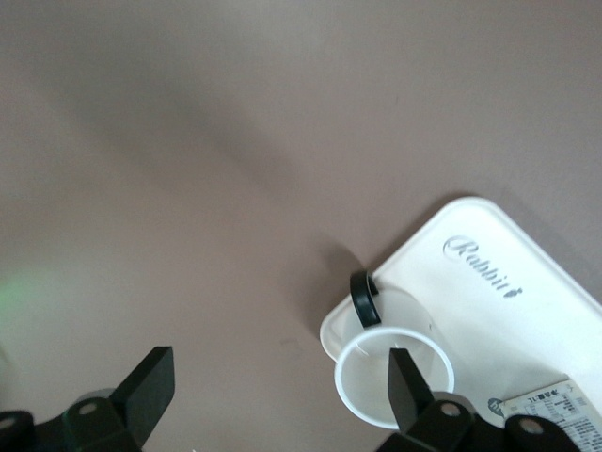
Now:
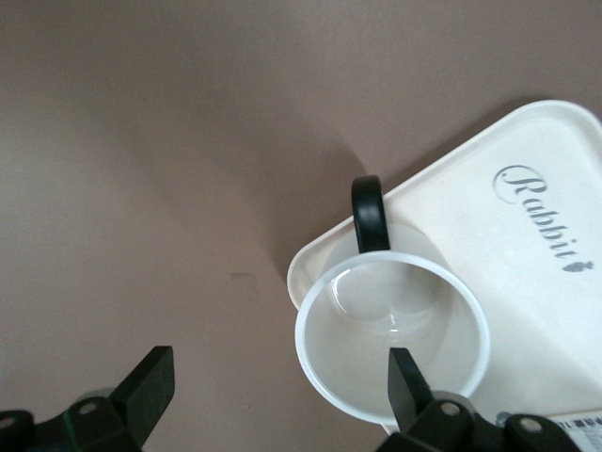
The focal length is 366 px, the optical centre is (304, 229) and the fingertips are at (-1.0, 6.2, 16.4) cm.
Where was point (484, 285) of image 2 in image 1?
[455, 319]
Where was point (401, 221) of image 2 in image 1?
[389, 287]
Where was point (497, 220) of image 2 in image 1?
[452, 274]
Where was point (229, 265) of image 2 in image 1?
[276, 334]
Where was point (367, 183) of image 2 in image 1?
[358, 277]
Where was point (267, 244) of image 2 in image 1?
[300, 315]
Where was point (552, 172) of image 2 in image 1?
[479, 237]
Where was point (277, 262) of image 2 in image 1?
[311, 327]
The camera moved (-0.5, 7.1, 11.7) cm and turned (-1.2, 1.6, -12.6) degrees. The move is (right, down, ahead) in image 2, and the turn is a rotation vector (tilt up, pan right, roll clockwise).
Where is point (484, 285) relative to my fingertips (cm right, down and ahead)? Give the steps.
Same point in image 1: (455, 319)
Lens distortion: small
Corrected for the turn = (455, 319) rotated by (1.2, -1.6, 12.6) degrees = (420, 339)
Disparity in x = 420 - 484 = -64 px
Pixels from centre = 420 - 304 = 116 px
Depth = (focal length * move right - pixels from centre * move ahead) / disparity = (366 * (-0.5) - 116 * 11.7) / (-64) = (-183 - 1357.2) / (-64) = -1540.2 / (-64) = 24.1 cm
Right of the camera = (x - centre x) * depth / focal length = (484 - 304) * 24.1 / 366 = 11.9 cm
Down from the camera = (y - centre y) * depth / focal length = (285 - 229) * 24.1 / 366 = 3.7 cm
From the fingertips = (right, down, depth) - fingertips = (11.9, 3.7, 24.1) - (-1.0, 6.2, 16.4) = (12.9, -2.5, 7.7) cm
Is that point where the fingertips would close? no
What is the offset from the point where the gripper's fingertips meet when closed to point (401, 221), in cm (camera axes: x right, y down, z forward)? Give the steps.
Same point in image 1: (389, 287)
Lens distortion: small
Corrected for the turn = (389, 287) rotated by (1.2, -1.6, 12.6) degrees = (364, 295)
Disparity in y = 295 - 221 = 74 px
Pixels from centre = 295 - 229 = 66 px
Depth = (focal length * move down - pixels from centre * move ahead) / disparity = (366 * 7.1 - 66 * 11.7) / 74 = (2598.6 - 772.2) / 74 = 1826.4 / 74 = 24.7 cm
Right of the camera = (x - centre x) * depth / focal length = (401 - 304) * 24.7 / 366 = 6.5 cm
Down from the camera = (y - centre y) * depth / focal length = (221 - 229) * 24.7 / 366 = -0.5 cm
From the fingertips = (right, down, depth) - fingertips = (6.5, -0.5, 24.7) - (-1.0, 6.2, 16.4) = (7.5, -6.7, 8.3) cm
Is that point where the fingertips would close? no
